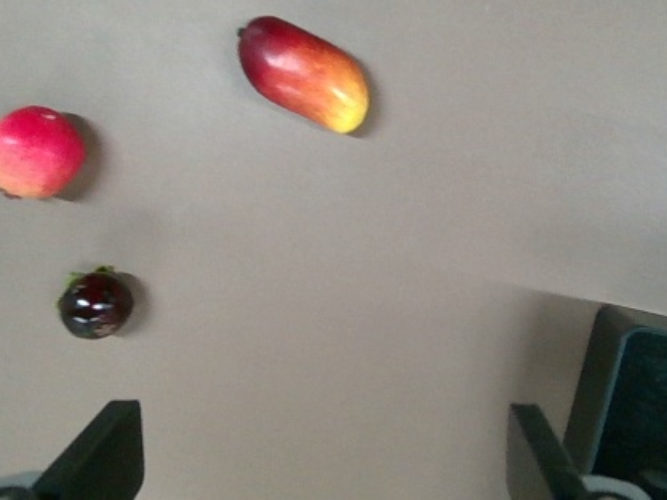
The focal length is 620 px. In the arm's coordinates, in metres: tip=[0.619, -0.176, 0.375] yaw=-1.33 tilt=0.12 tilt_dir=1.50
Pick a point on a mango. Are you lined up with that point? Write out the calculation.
Mango: pixel (306, 75)
Going straight down, the gripper lands at: (404, 250)
Offset right in the picture ≈ -0.070 m
Offset up in the picture ≈ 0.145 m
Picture right, in the arm's axes = (cos(yaw), sin(yaw)) = (cos(-1.33), sin(-1.33)) = (0.238, -0.971)
Picture up, in the arm's axes = (-sin(yaw), cos(yaw)) = (0.971, 0.238)
Move = offset right × picture right + offset up × picture up = -0.070 × (0.238, -0.971) + 0.145 × (0.971, 0.238) = (0.124, 0.102) m
New position = tip + move = (0.619, -0.176) + (0.124, 0.102) = (0.743, -0.074) m
Distance to move = √(0.124² + 0.102²) = 0.161 m
Lined up (within 0.02 m)? 0.161 ≥ 0.02, so no
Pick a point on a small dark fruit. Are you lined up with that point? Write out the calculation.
Small dark fruit: pixel (96, 305)
Going straight down, the gripper lands at: (404, 250)
Offset right in the picture ≈ -0.263 m
Offset up in the picture ≈ -0.041 m
Picture right, in the arm's axes = (cos(yaw), sin(yaw)) = (cos(-1.33), sin(-1.33)) = (0.238, -0.971)
Picture up, in the arm's axes = (-sin(yaw), cos(yaw)) = (0.971, 0.238)
Move = offset right × picture right + offset up × picture up = -0.263 × (0.238, -0.971) + (-0.041) × (0.971, 0.238) = (-0.102, 0.246) m
New position = tip + move = (0.619, -0.176) + (-0.102, 0.246) = (0.517, 0.070) m
Distance to move = √((-0.102)² + 0.246²) = 0.266 m
Lined up (within 0.02 m)? 0.266 ≥ 0.02, so no
